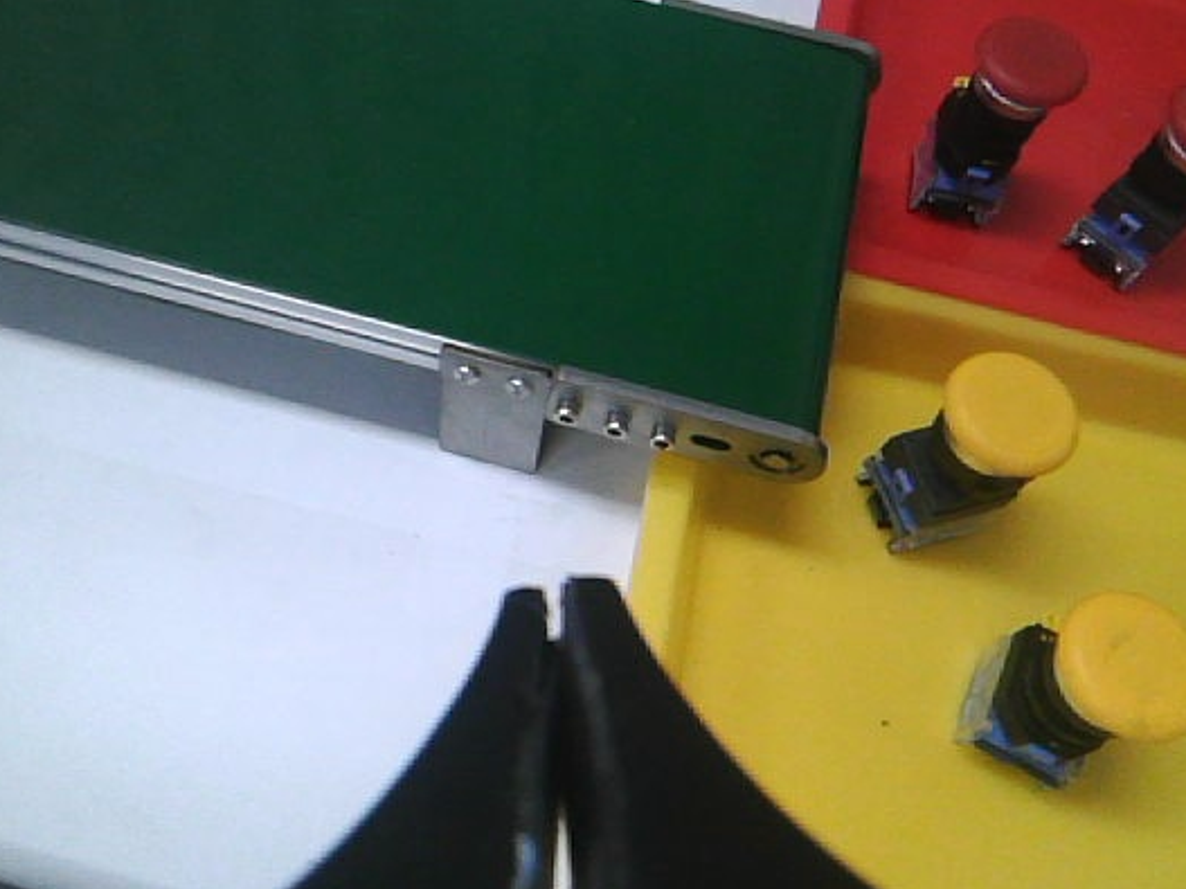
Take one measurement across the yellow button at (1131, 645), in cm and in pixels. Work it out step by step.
True size ≈ 3.5 cm
Endpoints: (1131, 595), (1131, 737)
Apparent size = 737 − 595 = 142 px
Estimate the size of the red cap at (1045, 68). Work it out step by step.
True size ≈ 3.6 cm
Endpoints: (981, 36), (1082, 87)
Apparent size = √((1082 − 981)² + (87 − 36)²) = 113 px
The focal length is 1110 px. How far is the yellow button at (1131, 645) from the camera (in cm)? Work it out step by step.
Distance from the camera = focal length × true size ÷ apparent size = 1110 × 3.5 ÷ 142 = 27.4 cm
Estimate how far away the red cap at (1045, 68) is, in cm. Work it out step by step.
Distance from the camera = focal length × true size ÷ apparent size = 1110 × 3.6 ÷ 113 = 35.4 cm
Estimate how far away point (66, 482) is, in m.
0.353
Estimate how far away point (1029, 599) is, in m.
0.360
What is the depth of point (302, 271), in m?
0.318
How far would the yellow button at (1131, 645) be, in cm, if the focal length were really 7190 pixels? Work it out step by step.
Distance from the camera = focal length × true size ÷ apparent size = 7190 × 3.5 ÷ 142 = 177.2 cm
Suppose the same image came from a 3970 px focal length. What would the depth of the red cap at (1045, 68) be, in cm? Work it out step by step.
Distance from the camera = focal length × true size ÷ apparent size = 3970 × 3.6 ÷ 113 = 126.5 cm
